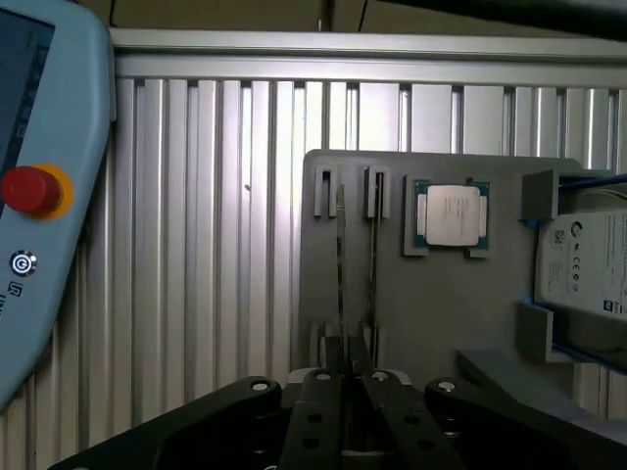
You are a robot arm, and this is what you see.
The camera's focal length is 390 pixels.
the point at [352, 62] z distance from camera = 29.1 cm
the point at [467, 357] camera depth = 26.6 cm
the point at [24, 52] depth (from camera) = 25.1 cm
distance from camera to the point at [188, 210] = 29.1 cm
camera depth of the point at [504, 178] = 28.4 cm
